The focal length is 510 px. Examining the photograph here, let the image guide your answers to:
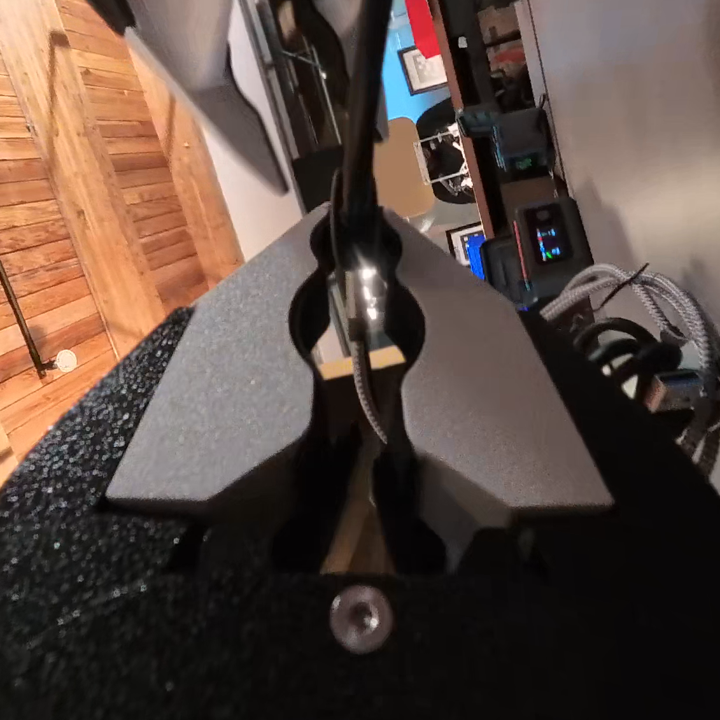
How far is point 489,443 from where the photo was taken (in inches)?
2.95

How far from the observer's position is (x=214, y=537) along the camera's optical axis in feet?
0.212

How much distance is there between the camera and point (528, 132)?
491 millimetres

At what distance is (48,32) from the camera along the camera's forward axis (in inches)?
106.73

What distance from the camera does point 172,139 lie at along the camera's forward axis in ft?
13.066

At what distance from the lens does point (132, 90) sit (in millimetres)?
3767

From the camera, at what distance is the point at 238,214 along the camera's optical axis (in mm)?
4197

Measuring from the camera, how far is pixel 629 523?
67mm

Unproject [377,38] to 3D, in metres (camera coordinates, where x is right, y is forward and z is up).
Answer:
(0.003, 0.087, 0.061)

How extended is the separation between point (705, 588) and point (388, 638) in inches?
1.40

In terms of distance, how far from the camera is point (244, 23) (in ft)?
11.693

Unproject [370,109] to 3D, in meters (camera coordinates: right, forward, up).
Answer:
(0.002, 0.093, 0.050)

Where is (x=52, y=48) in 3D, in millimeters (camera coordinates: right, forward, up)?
(-1853, 2756, 1892)
